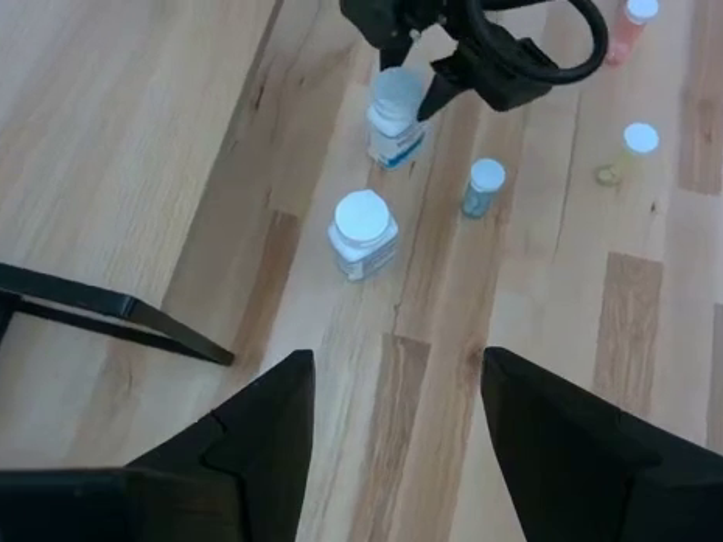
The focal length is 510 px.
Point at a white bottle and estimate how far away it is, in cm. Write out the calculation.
Position in the image: (363, 232)
Opposite edges: (334, 248), (393, 216)
Span in the image = √((393 − 334)² + (248 − 216)²) = 67 px
Actual span ≈ 4.9 cm
Distance from the camera = focal length × actual span / span in the image = 510 × 4.9 / 67 = 37.3 cm
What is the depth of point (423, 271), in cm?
43.7
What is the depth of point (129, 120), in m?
0.315
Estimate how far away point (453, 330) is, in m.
0.421
